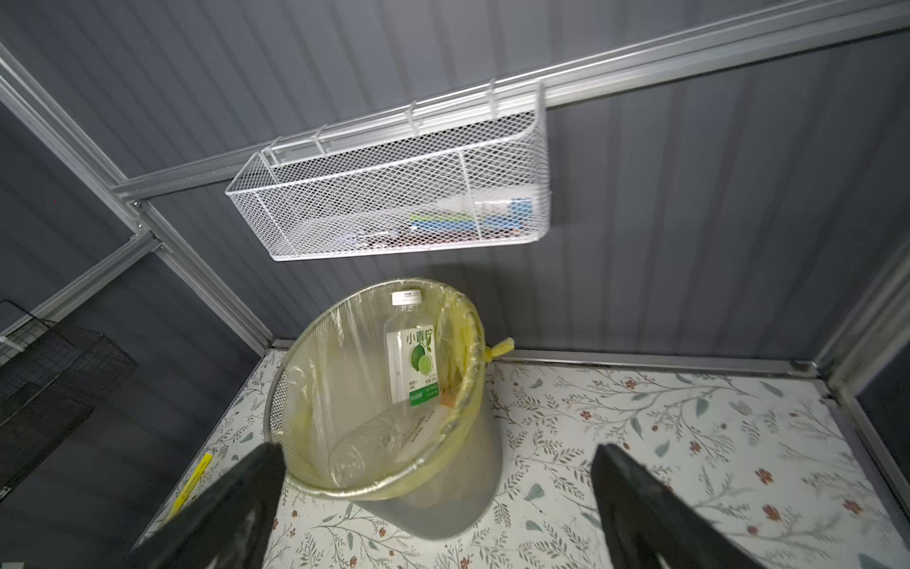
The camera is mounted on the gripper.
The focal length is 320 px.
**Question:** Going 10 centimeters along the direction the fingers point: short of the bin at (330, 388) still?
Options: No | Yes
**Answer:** Yes

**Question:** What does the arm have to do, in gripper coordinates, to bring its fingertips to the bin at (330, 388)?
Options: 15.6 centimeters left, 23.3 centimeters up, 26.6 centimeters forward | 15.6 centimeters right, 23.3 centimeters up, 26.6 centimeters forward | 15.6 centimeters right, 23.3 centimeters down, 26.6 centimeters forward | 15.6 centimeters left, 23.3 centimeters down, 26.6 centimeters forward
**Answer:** 15.6 centimeters left, 23.3 centimeters down, 26.6 centimeters forward

